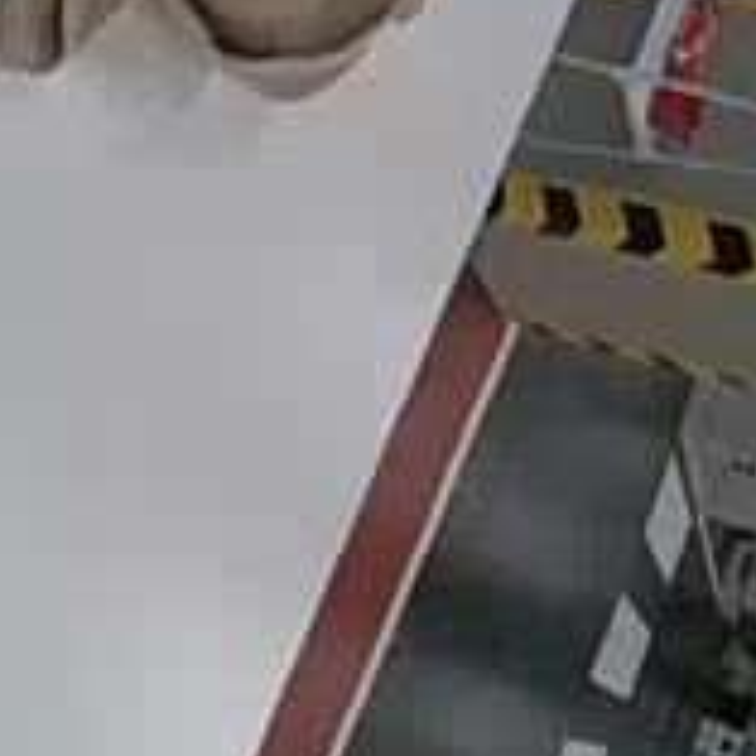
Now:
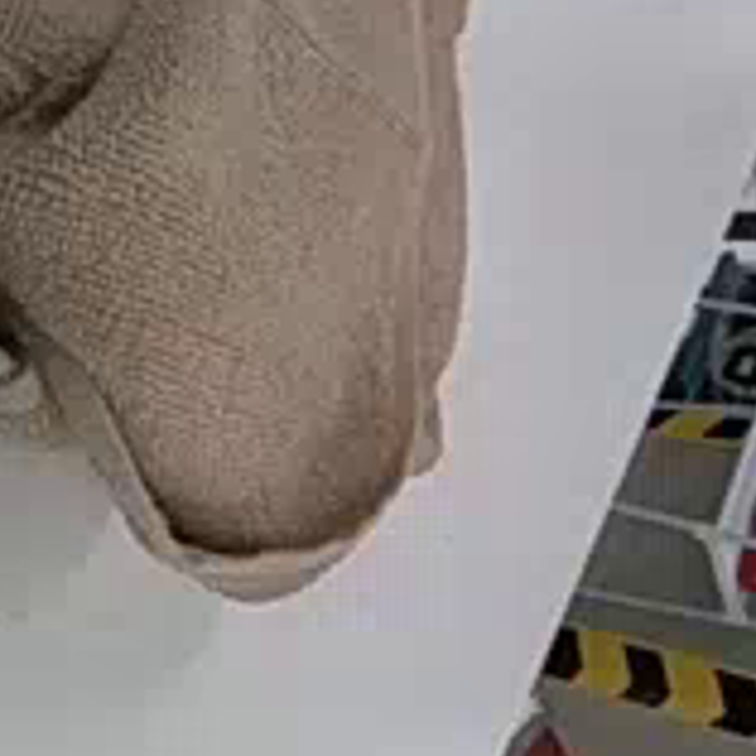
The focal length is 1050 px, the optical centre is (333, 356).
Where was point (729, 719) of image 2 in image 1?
[631, 243]
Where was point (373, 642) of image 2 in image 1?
[392, 132]
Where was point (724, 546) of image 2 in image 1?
[639, 87]
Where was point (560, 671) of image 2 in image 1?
[495, 208]
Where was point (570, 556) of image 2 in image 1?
[527, 72]
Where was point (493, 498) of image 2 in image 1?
[473, 22]
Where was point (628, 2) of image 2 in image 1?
out of view
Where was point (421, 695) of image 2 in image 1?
[423, 174]
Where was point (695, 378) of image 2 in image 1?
out of view
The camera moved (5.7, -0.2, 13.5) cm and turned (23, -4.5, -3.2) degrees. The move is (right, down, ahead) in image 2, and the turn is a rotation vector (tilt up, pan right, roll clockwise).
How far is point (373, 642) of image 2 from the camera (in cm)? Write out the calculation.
Match in image 1: (392, 132)
Lens distortion: small
Without the rotation = (392, 132) rotated by (-23, 4.5, 3.2) degrees = (477, 565)
Disparity in x = 477 − 373 = 104 px
Pixels from centre = 477 − 333 = 144 px
Depth = (focal length × move right − pixels from centre × move ahead) ÷ disparity = (1050 × 5.7 − 144 × 13.5) ÷ 104 = (5985 − 1944) ÷ 104 = 4041 ÷ 104 = 38.9 cm
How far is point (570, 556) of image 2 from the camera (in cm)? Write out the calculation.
Match in image 1: (527, 72)
Lens distortion: small
Without the rotation = (527, 72) rotated by (-23, 4.5, 3.2) degrees = (613, 513)
Disparity in x = 613 − 570 = 43 px
Pixels from centre = 613 − 333 = 280 px
Depth = (focal length × move right − pixels from centre × move ahead) ÷ disparity = (1050 × 5.7 − 280 × 13.5) ÷ 43 = (5985 − 3780) ÷ 43 = 2205 ÷ 43 = 51.3 cm
